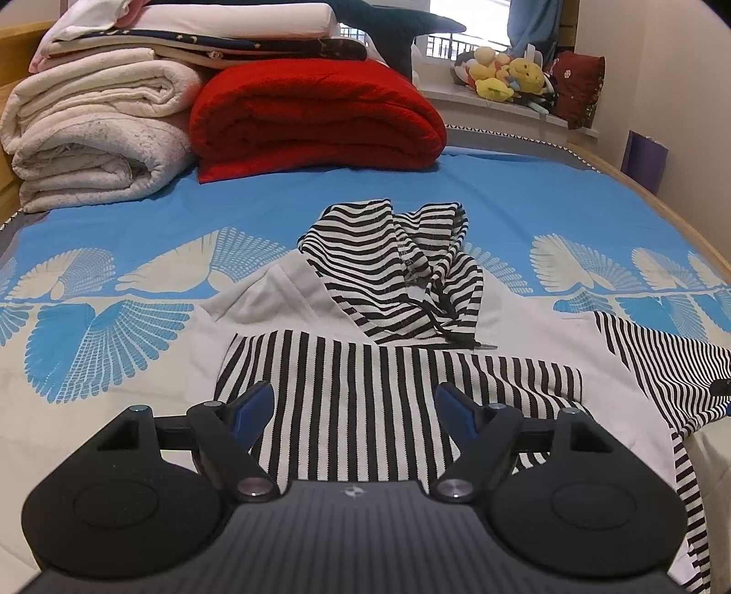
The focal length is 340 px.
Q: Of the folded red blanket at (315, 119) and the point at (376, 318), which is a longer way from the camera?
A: the folded red blanket at (315, 119)
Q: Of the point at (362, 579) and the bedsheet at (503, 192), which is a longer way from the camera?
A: the bedsheet at (503, 192)
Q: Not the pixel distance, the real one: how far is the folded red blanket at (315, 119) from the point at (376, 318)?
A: roughly 47.8 centimeters
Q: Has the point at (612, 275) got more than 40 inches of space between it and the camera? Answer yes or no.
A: no
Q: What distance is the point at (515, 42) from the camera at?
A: roughly 129.4 centimeters
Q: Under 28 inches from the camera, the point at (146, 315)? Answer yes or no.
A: yes
